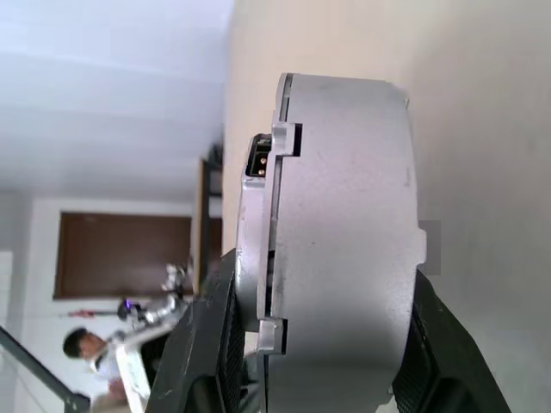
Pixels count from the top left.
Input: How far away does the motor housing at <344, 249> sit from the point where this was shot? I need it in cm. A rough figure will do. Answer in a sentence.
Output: The motor housing at <344, 249> appears at a camera distance of 6 centimetres.
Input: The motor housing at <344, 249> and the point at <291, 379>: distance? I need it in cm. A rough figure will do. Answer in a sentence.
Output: A string stretched from the motor housing at <344, 249> to the point at <291, 379> would measure 3 centimetres.
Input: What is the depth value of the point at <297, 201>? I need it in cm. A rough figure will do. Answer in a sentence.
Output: The distance from the camera to the point at <297, 201> is 6 centimetres.
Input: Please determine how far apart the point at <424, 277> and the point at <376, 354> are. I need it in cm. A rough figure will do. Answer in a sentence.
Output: The actual distance between the point at <424, 277> and the point at <376, 354> is close to 3 centimetres.
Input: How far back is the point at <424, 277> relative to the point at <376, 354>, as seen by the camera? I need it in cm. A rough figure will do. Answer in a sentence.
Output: Behind the point at <376, 354>, at a greater camera distance, sits the point at <424, 277>, by 2 centimetres.
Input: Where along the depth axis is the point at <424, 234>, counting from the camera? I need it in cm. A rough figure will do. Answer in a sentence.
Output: Looking through the camera, the point at <424, 234> is about 6 centimetres away.
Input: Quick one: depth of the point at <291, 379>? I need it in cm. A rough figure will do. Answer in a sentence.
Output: Measured from the camera, the point at <291, 379> is 7 centimetres away.
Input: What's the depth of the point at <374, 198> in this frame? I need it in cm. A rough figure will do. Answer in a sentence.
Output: Judging by eye, the point at <374, 198> is 7 centimetres from the camera.
